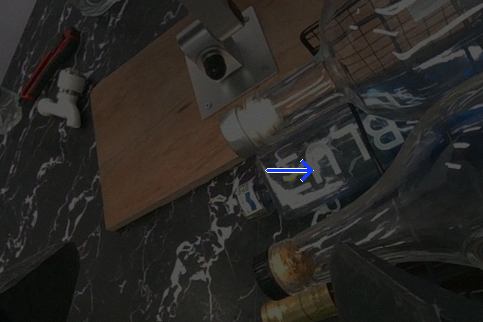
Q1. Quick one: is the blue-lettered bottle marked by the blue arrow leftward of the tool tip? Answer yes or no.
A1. No.

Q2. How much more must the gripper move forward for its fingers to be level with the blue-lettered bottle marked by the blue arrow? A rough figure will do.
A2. About 153 mm.

